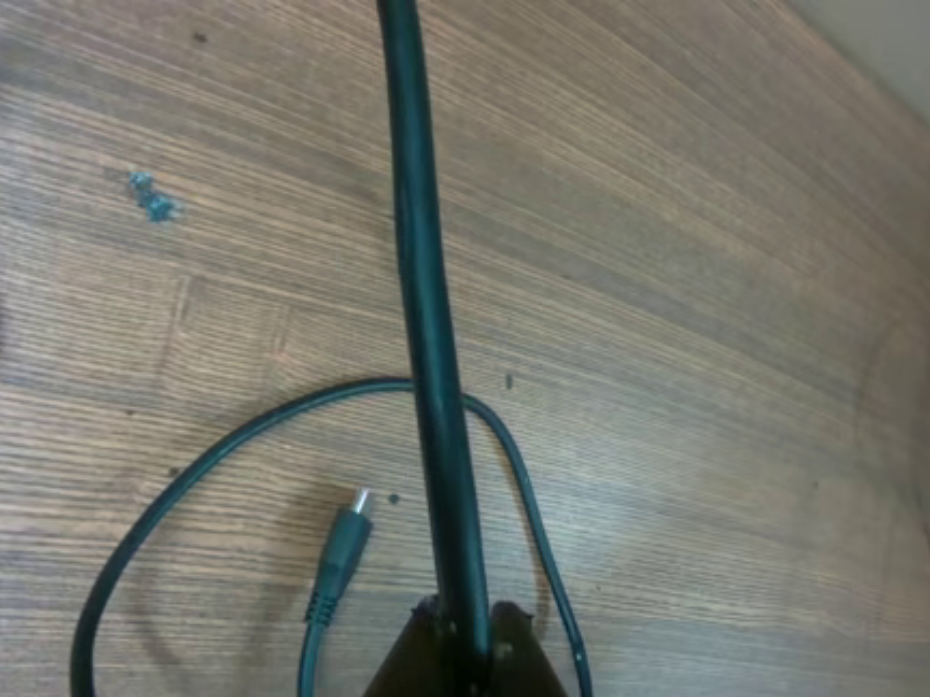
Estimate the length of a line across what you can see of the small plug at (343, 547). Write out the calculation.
Actual span ≈ 5.4 cm
Edges: (318, 625), (364, 488)
Apparent span = √((364 - 318)² + (625 - 488)²) = 145 px
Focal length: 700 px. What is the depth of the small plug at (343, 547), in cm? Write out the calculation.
Distance from the camera = focal length · actual span / apparent span = 700 · 5.4 / 145 = 26.1 cm
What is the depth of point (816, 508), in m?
0.435
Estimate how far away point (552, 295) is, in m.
0.330
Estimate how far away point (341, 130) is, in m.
0.277
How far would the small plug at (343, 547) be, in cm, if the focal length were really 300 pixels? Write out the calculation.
Distance from the camera = focal length · actual span / apparent span = 300 · 5.4 / 145 = 11.2 cm
